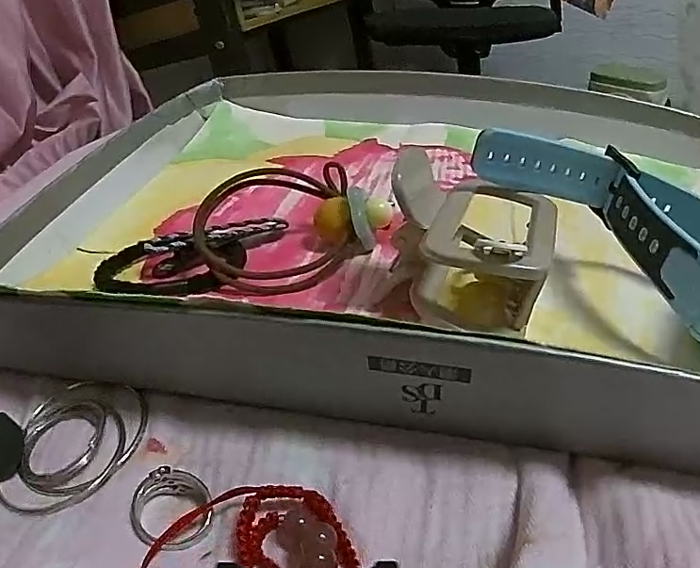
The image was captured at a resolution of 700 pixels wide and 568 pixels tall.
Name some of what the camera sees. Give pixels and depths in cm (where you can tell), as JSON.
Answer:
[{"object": "red cord bracelet", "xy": [294, 551]}, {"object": "yellow bead", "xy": [333, 219], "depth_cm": 21.3}, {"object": "blue watch", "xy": [671, 239], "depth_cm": 15.2}, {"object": "hoops", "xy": [76, 446]}, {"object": "small silver ring", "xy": [169, 505]}, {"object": "tray", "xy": [482, 418], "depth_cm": 13.1}]

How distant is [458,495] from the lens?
0.403ft

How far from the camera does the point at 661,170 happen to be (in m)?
0.29

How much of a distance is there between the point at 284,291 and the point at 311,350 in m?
0.06

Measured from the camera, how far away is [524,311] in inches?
6.24

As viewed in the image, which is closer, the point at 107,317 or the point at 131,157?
the point at 107,317

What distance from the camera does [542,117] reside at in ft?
1.05

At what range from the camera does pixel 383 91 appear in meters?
0.34

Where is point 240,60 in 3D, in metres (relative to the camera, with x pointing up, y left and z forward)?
(0.382, 0.169, 0.910)

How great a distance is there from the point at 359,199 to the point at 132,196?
0.13 m

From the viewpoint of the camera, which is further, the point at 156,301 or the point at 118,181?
the point at 118,181

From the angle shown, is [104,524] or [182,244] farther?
[182,244]

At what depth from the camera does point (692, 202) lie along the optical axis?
0.573 feet

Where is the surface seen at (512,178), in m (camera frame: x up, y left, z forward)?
(0.036, -0.052, 0.183)

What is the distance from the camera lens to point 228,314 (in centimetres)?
13.2

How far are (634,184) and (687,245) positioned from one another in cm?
3.0

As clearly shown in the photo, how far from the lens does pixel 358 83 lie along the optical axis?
34.3 centimetres

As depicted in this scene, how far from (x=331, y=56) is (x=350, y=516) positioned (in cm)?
205.9
